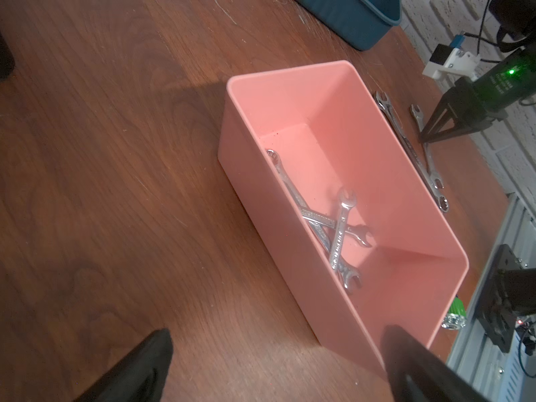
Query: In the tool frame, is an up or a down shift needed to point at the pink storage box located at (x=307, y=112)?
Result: Go up.
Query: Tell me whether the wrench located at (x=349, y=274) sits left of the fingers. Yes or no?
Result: No.
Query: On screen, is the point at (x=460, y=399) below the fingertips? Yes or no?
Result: Yes.
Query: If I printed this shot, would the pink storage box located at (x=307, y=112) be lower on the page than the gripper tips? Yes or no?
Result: No.
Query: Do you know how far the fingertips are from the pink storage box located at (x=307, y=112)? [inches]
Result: Estimated at 9.5 in.
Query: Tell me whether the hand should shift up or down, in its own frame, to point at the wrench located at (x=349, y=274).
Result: Move the gripper down.
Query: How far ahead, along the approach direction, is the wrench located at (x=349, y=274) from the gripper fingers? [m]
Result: Approximately 0.127 m.
